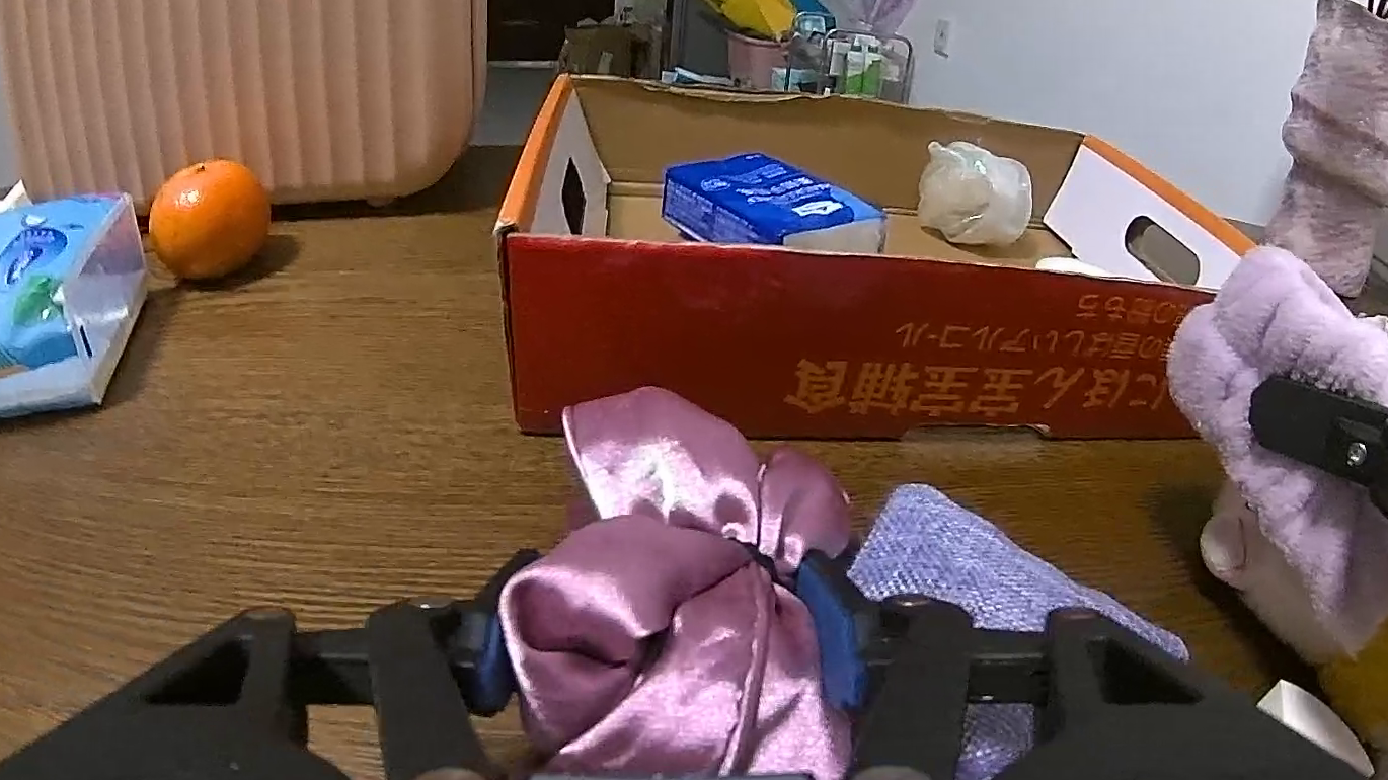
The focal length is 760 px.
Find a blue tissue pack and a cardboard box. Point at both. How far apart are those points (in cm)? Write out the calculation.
Blue tissue pack: at (754, 196), depth ≈ 27.6 cm
Cardboard box: at (922, 332), depth ≈ 22.9 cm
Difference in the image plane ≈ 7.2 cm
Depth difference = 27.6 - 22.9 = 4.7 cm
Distance = √(difference in the image plane² + depth difference²) = √(7.2² + 4.7²) = 8.6 cm
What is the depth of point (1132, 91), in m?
1.007
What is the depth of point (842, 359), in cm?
23.3
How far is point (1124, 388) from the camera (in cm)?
24.9
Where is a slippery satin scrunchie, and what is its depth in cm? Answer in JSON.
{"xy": [658, 648], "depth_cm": 11.5}
